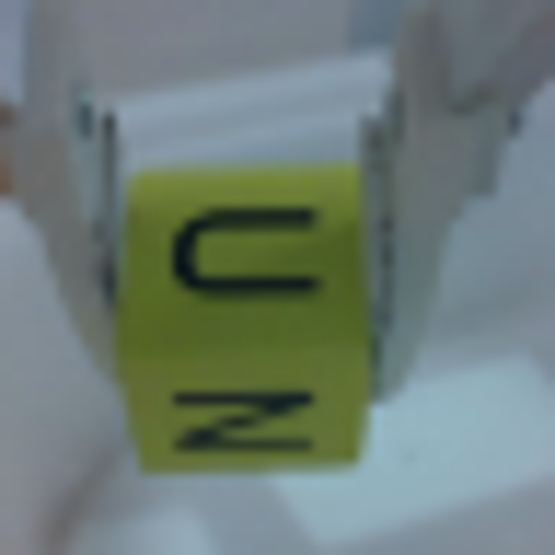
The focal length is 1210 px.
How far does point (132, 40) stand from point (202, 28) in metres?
0.03

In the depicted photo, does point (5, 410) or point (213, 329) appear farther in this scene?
point (5, 410)

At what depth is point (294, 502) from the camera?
352 mm

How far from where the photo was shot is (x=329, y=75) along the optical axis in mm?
347

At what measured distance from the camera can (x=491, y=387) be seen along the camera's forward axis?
0.39 m

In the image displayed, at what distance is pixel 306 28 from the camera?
429 mm

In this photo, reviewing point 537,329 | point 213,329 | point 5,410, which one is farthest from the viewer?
point 537,329

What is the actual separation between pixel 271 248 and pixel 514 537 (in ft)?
0.67

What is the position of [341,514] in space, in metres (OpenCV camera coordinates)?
(0.018, 0.069, 0.350)

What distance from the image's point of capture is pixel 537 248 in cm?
41.1

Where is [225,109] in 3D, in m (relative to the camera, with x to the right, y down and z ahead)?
(-0.014, -0.046, 0.337)

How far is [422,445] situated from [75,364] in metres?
0.11

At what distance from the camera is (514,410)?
1.266 ft

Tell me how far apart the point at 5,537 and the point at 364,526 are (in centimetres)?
12.9

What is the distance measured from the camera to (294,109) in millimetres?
340

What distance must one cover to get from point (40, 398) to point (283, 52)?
0.16m

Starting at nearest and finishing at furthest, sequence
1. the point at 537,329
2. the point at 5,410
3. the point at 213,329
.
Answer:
1. the point at 213,329
2. the point at 5,410
3. the point at 537,329

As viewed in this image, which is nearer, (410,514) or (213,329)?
(213,329)

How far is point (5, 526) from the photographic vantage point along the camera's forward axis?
254mm

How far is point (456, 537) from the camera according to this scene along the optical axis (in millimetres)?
344

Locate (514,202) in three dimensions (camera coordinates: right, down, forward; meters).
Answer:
(0.077, -0.025, 0.398)

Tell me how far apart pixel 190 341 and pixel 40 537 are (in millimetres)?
183
